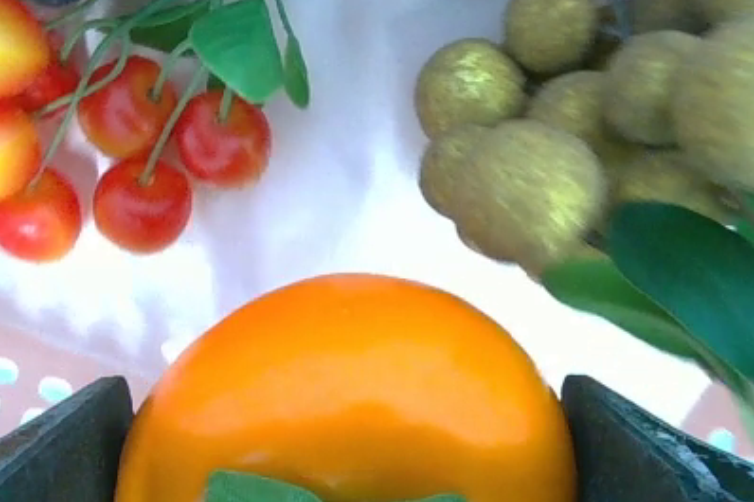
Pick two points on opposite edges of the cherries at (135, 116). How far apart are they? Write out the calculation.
Real span ≈ 1.7 cm
Opposite edges: (106, 81), (155, 139)
Apparent span = √((155 - 106)² + (139 - 81)²) = 76 px
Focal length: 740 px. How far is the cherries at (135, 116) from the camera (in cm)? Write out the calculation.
Depth = focal length × real span / apparent span = 740 × 1.7 / 76 = 16.6 cm
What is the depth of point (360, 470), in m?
0.10
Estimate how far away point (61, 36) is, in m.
0.17
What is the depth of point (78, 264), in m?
0.21
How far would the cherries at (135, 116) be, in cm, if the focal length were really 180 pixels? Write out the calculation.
Depth = focal length × real span / apparent span = 180 × 1.7 / 76 = 4.0 cm
